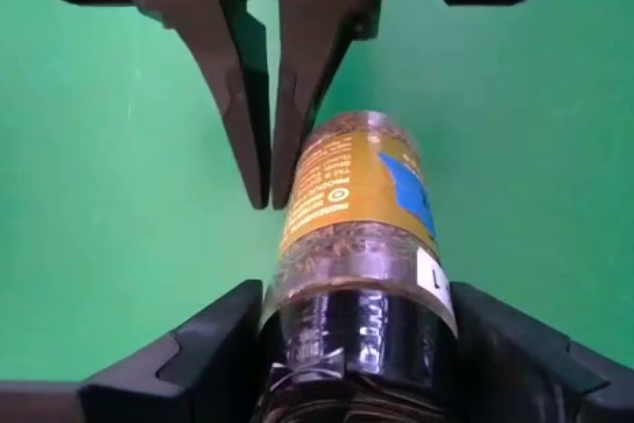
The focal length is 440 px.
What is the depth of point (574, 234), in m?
0.212
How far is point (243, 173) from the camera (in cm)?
15.8
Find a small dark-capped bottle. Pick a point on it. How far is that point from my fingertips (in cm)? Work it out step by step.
Where the fingertips would meet: pixel (355, 303), depth: about 11.0 cm
Small dark-capped bottle: pixel (357, 405), depth: about 7.1 cm
Forward = object depth - fingertip depth = 7.1 - 11.0 = -3.9 cm
Right of the fingertips: about -0.3 cm
Down from the fingertips: about 1.0 cm
Straight-line distance = sqrt(forward^2 + right^2 + down^2) = sqrt((-3.9)^2 + (-0.3)^2 + 1.0^2) = 4.0 cm
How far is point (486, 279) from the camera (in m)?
0.213
